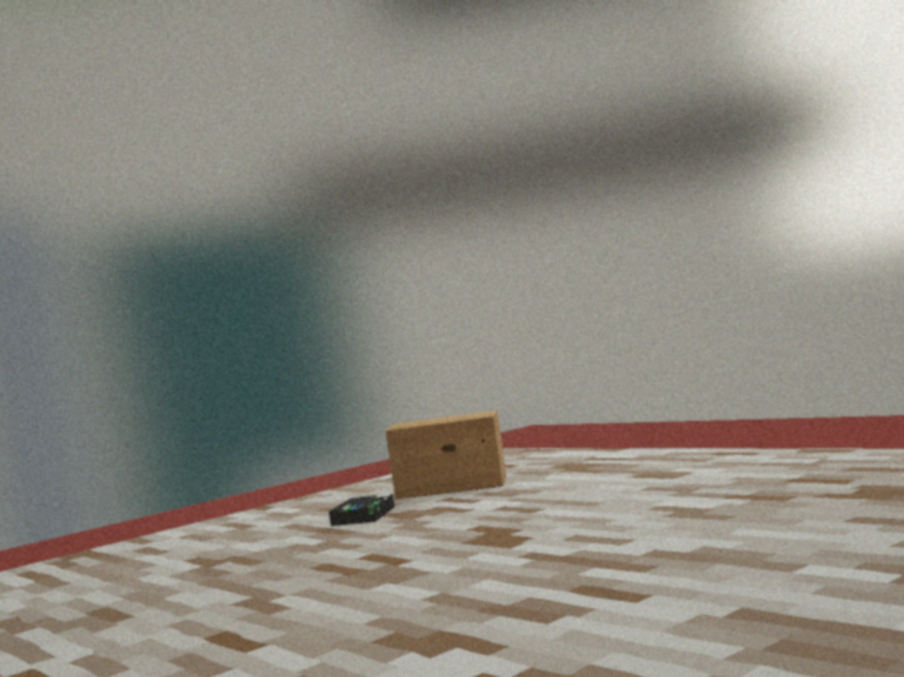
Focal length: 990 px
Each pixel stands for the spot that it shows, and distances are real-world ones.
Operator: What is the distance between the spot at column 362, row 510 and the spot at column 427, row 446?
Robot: 5.5 in
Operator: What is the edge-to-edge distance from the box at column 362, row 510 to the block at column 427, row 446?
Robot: 2.0 in
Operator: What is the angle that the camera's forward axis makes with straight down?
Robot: 90 deg
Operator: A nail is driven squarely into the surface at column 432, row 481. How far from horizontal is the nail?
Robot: 0 deg
